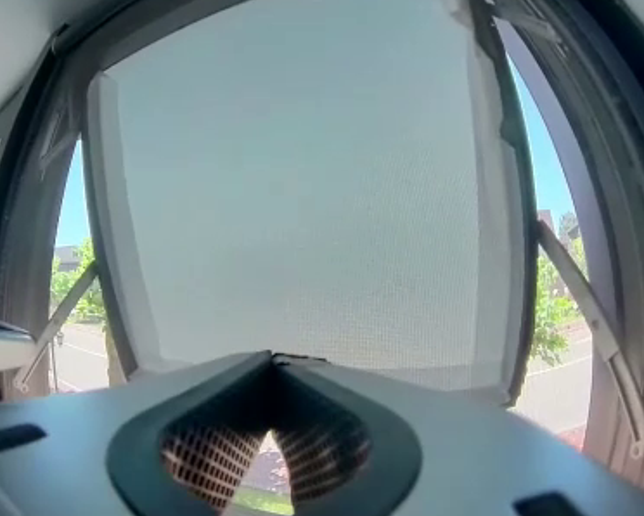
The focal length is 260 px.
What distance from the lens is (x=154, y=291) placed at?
0.48 metres

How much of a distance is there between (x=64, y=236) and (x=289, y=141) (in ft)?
1.70

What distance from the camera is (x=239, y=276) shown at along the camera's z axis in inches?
17.43

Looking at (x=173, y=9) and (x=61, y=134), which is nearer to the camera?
(x=173, y=9)

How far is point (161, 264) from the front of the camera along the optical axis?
46.1 cm

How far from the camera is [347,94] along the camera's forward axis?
35.7 centimetres

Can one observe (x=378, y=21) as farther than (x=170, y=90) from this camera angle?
No

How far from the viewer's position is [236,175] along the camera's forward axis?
1.330 ft

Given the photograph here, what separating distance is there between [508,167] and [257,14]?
0.48 meters

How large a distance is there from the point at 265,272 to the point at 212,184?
0.18 metres

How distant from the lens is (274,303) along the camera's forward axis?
445mm

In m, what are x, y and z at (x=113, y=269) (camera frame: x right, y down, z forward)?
(-0.456, 0.040, 0.471)

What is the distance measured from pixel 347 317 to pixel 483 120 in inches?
14.37

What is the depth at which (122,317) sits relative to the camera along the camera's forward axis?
0.50 metres

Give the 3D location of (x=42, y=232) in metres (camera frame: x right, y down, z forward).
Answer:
(-0.527, -0.027, 0.328)

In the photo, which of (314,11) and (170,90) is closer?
(314,11)

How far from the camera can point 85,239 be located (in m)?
0.44

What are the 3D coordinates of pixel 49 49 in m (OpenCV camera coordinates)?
(-0.583, -0.444, 0.264)

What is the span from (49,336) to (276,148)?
559mm

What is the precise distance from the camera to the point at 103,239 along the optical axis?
0.45m

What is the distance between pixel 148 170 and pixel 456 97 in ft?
1.84
